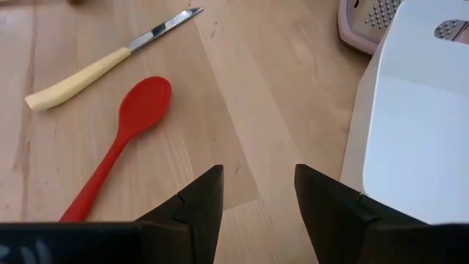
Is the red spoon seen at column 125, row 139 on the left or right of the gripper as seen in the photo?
Left
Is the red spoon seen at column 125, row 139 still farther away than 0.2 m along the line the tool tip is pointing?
Nope
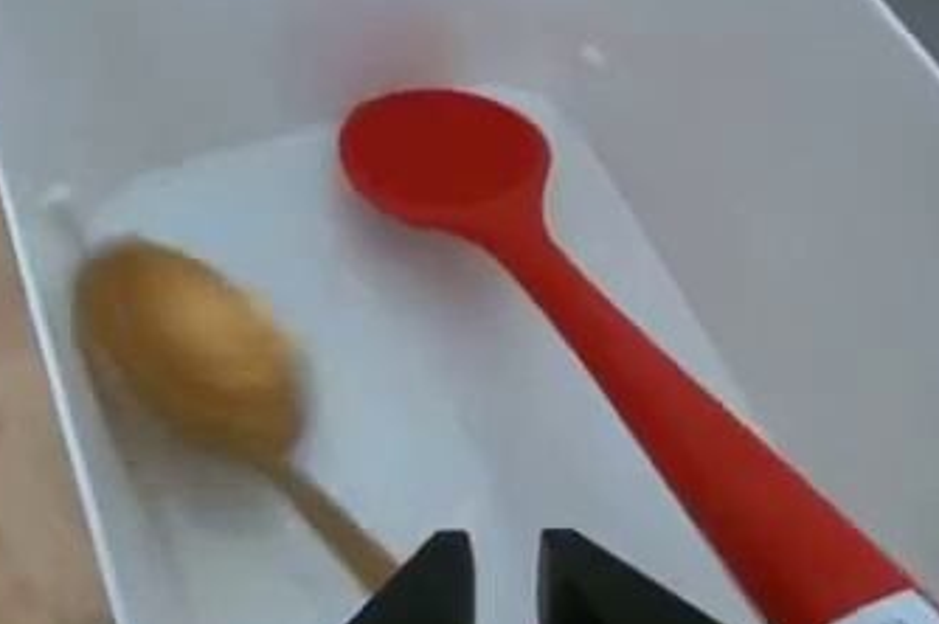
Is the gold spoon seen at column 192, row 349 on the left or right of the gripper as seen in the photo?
Left
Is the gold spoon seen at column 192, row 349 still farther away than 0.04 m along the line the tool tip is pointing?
Yep
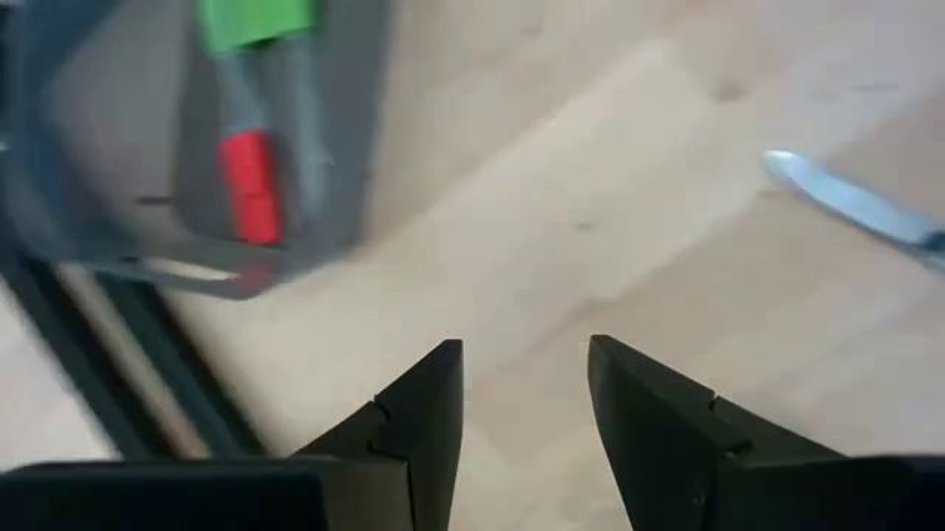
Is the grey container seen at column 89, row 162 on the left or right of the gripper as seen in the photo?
Left
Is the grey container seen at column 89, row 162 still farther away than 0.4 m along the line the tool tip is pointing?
Nope
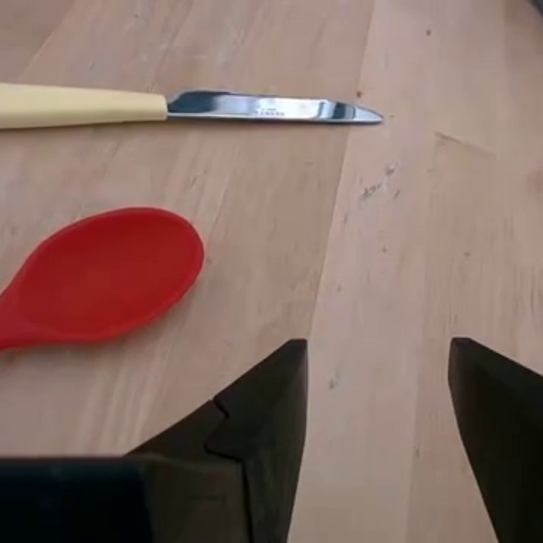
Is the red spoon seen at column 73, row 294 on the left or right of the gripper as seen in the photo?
Left
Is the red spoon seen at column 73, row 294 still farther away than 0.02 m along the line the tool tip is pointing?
Yep
